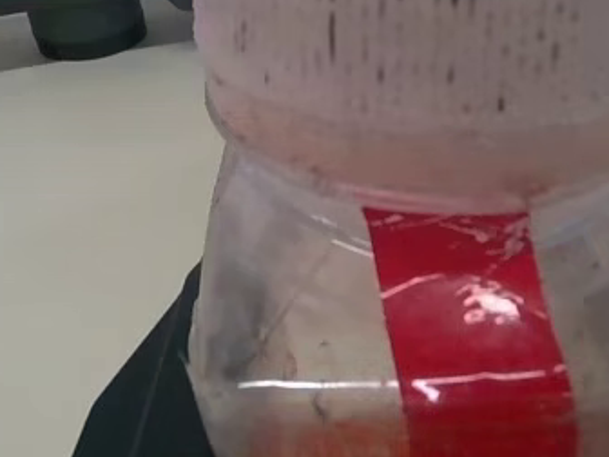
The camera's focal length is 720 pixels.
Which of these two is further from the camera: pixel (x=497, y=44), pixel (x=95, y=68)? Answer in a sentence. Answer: Pixel (x=95, y=68) is more distant.
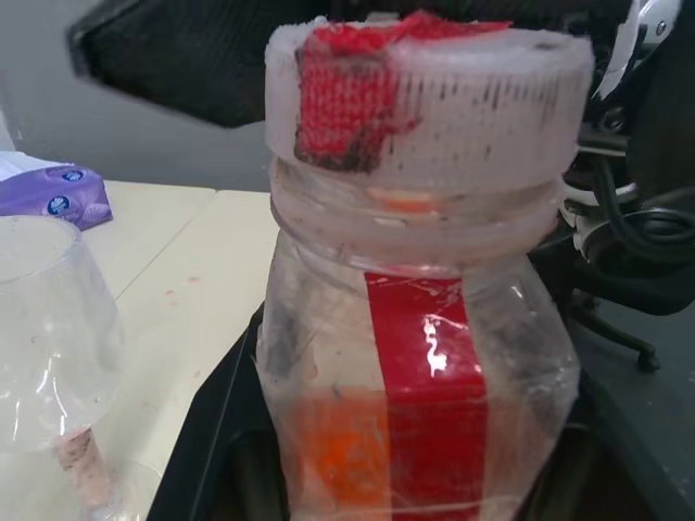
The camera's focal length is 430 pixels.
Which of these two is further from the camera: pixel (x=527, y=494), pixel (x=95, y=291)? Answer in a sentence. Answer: Pixel (x=95, y=291) is more distant.
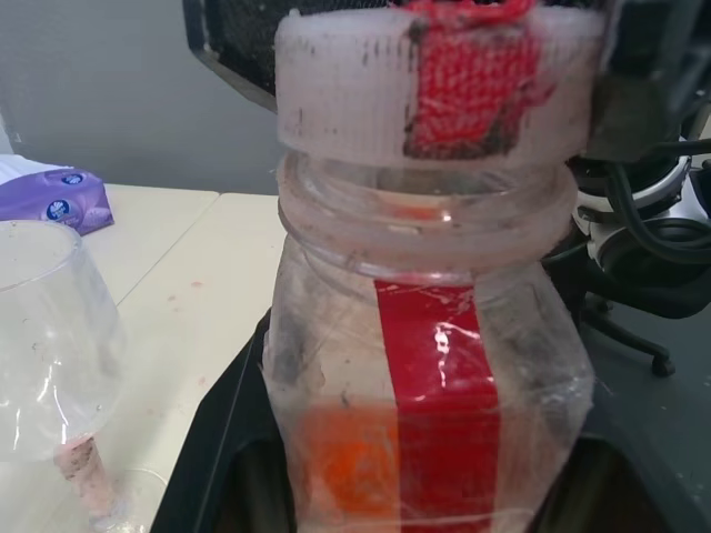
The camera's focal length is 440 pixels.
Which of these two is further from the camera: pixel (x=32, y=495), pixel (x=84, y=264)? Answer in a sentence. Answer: Pixel (x=32, y=495) is more distant.
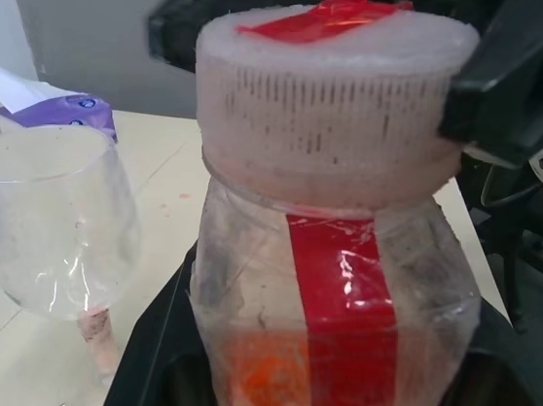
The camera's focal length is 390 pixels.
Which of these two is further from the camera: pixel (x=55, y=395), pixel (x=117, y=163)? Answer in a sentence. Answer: Pixel (x=55, y=395) is more distant.
